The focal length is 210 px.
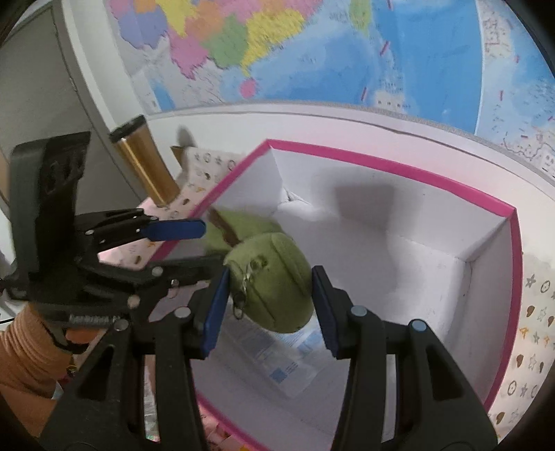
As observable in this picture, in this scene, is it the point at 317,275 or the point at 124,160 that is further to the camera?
the point at 124,160

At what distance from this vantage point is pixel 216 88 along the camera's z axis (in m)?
0.288

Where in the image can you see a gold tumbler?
[146, 163]

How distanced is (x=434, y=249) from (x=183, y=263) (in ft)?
0.856

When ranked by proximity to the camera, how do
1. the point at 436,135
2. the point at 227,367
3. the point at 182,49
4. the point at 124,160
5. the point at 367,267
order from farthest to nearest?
the point at 124,160 → the point at 182,49 → the point at 367,267 → the point at 227,367 → the point at 436,135

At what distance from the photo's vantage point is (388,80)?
0.140 meters

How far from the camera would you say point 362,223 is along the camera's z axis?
0.838ft

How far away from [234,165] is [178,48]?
0.250m

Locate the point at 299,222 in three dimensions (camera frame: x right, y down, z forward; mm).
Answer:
(40, 5, 287)

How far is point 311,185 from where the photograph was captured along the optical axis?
10.54 inches

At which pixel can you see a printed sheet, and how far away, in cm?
(278,357), 17.6 cm

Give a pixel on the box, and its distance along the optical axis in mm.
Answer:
[392,167], 169 mm

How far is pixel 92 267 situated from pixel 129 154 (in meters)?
0.315

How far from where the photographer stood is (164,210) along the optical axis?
414mm

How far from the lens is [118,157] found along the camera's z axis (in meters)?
1.079

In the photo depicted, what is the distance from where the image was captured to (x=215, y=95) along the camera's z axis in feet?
0.990

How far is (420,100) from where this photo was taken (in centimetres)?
13.2

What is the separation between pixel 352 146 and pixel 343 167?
3.5 cm

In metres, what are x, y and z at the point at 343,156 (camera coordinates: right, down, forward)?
(0.073, -0.062, 0.200)

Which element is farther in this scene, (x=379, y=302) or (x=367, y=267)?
(x=367, y=267)
